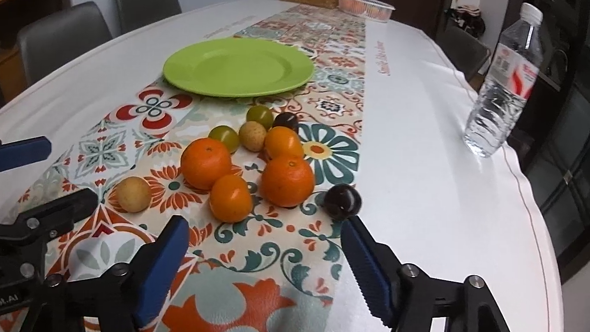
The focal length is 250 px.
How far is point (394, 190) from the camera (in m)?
0.206
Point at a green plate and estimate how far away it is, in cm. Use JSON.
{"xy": [225, 66], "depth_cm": 36.4}
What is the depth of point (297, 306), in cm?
13.1
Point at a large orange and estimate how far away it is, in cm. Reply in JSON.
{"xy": [205, 157], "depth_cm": 18.0}
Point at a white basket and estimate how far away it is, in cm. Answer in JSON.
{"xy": [358, 5], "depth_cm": 88.6}
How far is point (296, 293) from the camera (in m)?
0.137
